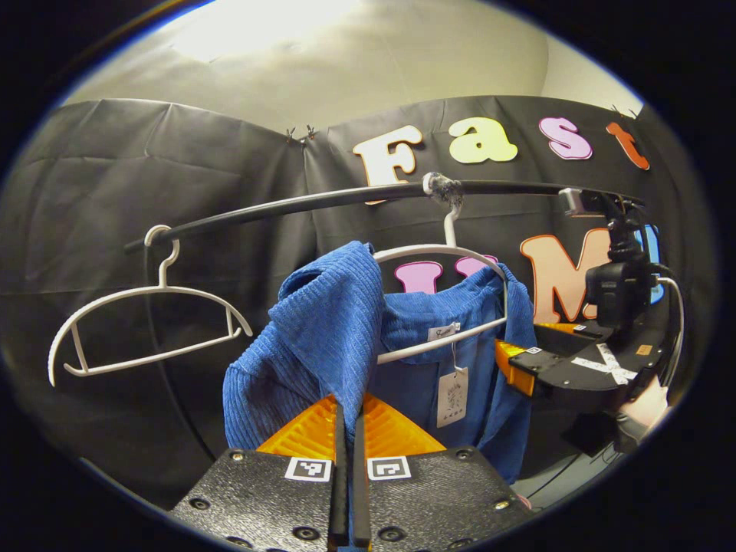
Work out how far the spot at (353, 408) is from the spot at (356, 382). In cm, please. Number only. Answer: 1.6
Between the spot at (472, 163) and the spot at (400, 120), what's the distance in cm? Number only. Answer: 35.5
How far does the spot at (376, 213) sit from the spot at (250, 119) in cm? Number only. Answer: 74.8
